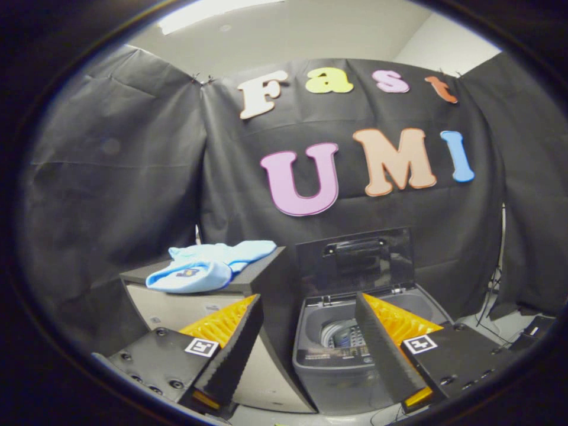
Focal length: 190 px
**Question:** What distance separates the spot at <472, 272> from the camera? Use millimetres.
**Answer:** approximately 544 mm

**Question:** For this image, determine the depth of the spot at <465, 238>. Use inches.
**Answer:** approximately 22.1 in

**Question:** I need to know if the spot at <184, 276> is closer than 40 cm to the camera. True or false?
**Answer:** true

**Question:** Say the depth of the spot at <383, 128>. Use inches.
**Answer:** approximately 25.1 in

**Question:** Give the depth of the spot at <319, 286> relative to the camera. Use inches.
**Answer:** approximately 20.7 in

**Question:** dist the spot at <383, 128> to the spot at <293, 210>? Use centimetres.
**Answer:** approximately 53.4 cm

